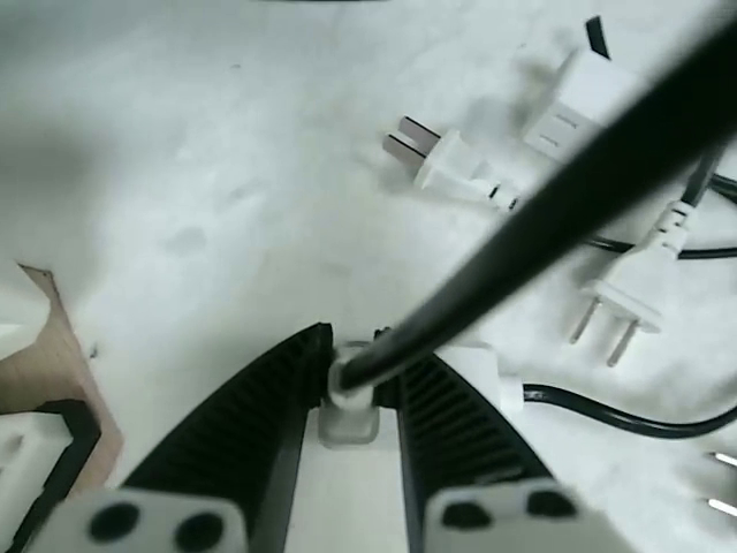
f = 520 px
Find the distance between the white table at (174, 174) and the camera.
It's about 185 mm away.
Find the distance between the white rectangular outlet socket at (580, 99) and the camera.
It's about 150 mm away.
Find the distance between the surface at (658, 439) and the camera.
It's about 150 mm away.
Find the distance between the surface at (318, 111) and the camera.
It's about 189 mm away.
